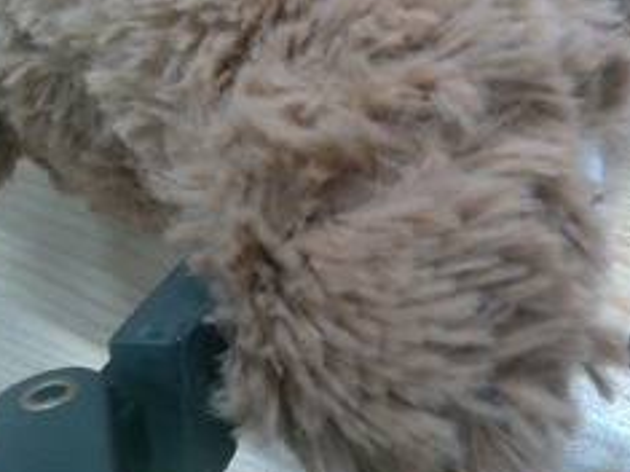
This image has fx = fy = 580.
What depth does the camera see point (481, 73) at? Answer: Looks like 7 centimeters.
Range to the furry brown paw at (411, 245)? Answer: Somewhere near 7 centimeters.
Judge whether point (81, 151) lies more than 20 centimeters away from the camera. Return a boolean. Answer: false
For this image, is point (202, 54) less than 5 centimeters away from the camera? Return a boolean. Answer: false
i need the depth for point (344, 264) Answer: It's 7 centimeters away.
